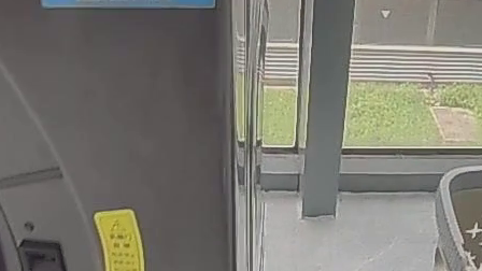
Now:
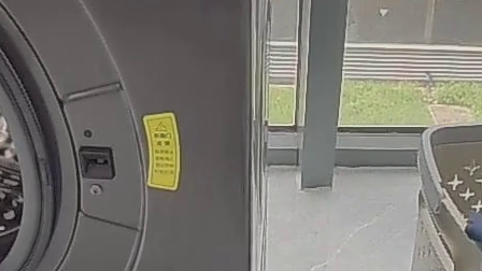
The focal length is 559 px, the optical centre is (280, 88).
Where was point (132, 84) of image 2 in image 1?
[76, 172]
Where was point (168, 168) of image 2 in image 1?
out of view
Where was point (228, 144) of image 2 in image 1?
[206, 246]
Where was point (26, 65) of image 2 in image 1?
out of view
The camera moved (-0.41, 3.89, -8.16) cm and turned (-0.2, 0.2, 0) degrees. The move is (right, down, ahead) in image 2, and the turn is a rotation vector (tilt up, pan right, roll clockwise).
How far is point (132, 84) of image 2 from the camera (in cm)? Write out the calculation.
Match in image 1: (76, 172)
Lens distortion: too large to triangulate
Estimated depth ≈ 31.8 cm
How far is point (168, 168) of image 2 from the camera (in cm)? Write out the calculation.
Match in image 1: out of view, so can't triangulate
Estimated depth ≈ 34.2 cm
